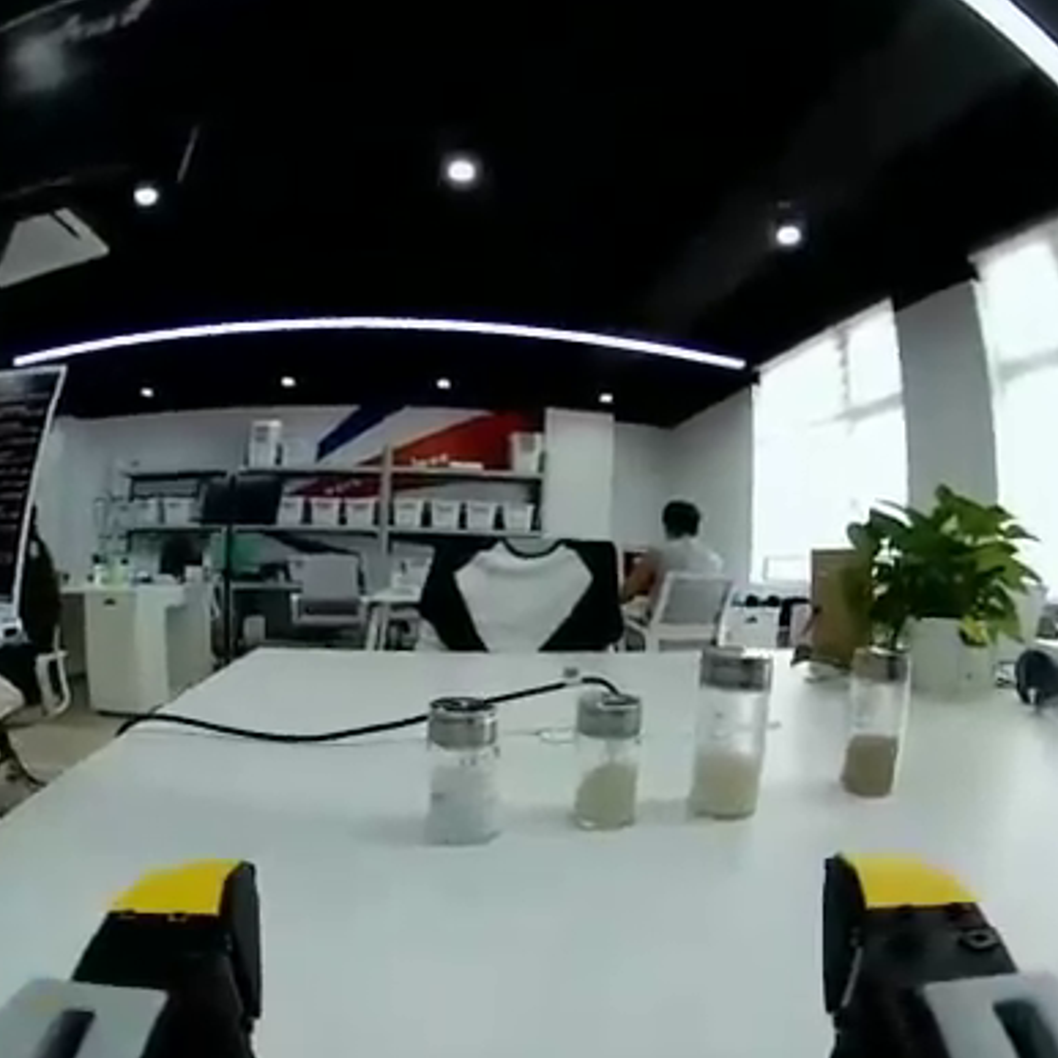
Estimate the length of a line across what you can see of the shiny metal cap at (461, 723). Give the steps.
True size ≈ 4.2 cm
Edge pixels: (427, 723), (496, 723)
Size in pixels = 496 - 427 = 69 px
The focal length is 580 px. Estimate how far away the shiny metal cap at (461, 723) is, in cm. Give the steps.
Depth = focal length · true size / size in pixels = 580 · 4.2 / 69 = 35.3 cm
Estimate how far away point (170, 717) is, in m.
0.494
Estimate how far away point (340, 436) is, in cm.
505.8
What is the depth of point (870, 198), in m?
2.020
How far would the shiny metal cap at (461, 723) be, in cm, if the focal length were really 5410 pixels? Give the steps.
Depth = focal length · true size / size in pixels = 5410 · 4.2 / 69 = 329.3 cm
